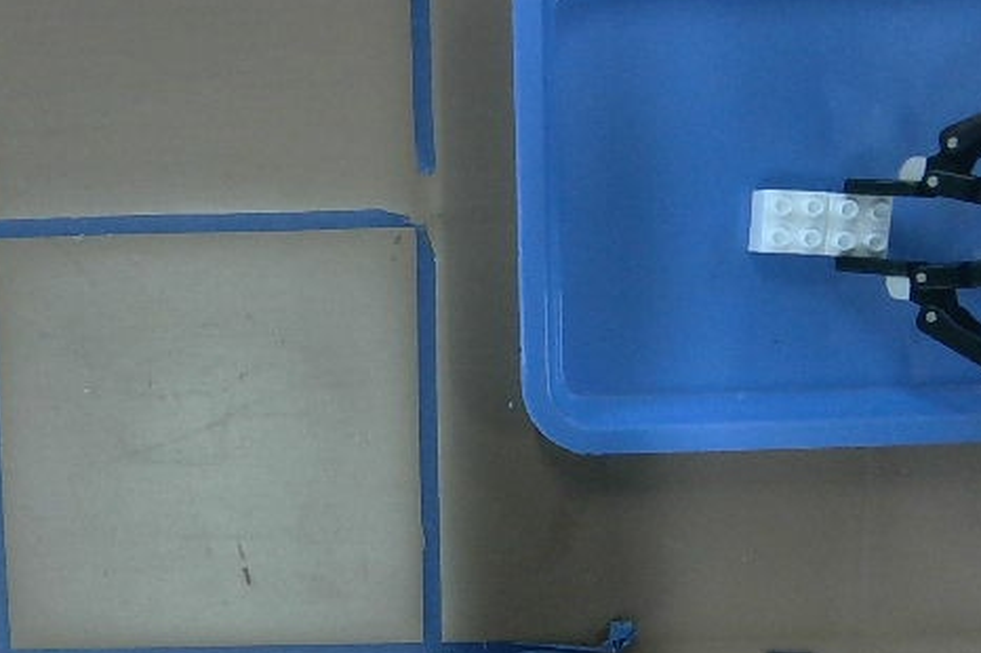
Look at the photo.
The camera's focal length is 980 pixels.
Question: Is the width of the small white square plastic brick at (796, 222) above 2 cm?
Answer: Yes

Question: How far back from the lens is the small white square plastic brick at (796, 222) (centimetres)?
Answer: The small white square plastic brick at (796, 222) sits about 49.8 cm away.

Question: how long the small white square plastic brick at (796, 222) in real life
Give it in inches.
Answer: That's around 2.7 in.

